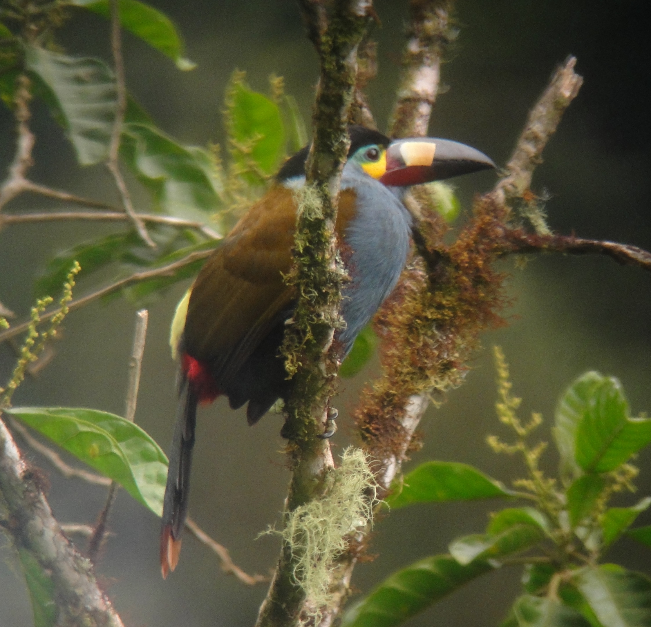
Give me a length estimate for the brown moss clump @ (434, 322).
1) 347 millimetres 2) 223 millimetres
2
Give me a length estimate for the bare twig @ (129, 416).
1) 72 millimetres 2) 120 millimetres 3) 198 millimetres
3
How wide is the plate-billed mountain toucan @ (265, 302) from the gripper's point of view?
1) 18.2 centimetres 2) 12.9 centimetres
2
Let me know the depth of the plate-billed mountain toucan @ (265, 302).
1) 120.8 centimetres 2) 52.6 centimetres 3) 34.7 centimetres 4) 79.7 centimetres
4
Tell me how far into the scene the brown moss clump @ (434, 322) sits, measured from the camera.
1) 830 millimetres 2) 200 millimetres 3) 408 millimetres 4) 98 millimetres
1
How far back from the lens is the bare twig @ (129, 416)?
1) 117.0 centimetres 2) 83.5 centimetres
2
